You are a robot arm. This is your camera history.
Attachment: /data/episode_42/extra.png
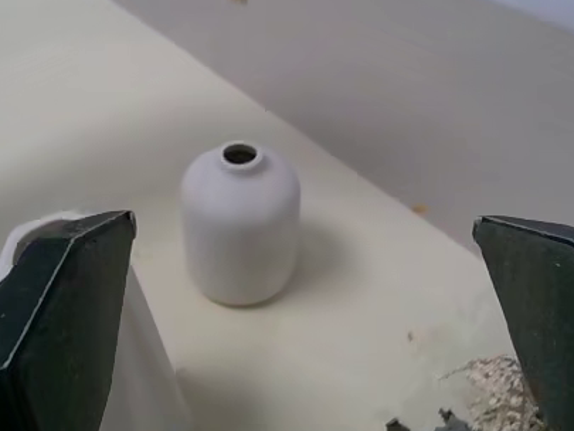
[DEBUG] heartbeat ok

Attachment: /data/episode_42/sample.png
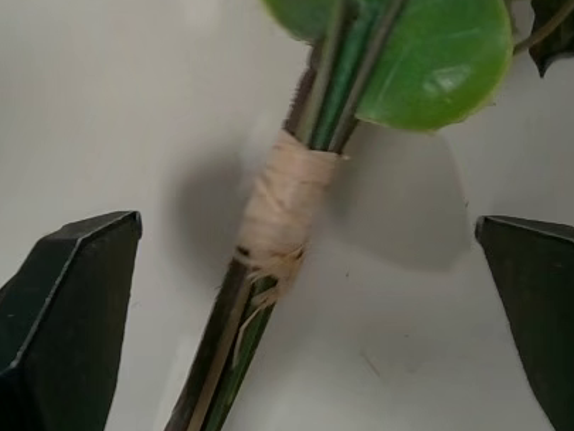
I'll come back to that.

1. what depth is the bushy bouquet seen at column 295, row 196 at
0.101m
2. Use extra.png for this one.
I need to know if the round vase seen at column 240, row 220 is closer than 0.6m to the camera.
yes
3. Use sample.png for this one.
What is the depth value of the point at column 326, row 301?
0.125m
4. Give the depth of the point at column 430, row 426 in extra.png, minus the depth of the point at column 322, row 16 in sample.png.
0.223m
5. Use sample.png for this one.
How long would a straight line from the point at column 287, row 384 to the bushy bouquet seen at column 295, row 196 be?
0.048m
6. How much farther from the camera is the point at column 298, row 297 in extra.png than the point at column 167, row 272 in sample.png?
0.244m
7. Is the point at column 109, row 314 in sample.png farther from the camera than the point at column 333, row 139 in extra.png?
no
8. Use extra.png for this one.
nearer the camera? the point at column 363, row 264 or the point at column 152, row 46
the point at column 363, row 264
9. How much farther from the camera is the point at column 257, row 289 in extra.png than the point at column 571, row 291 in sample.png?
0.266m
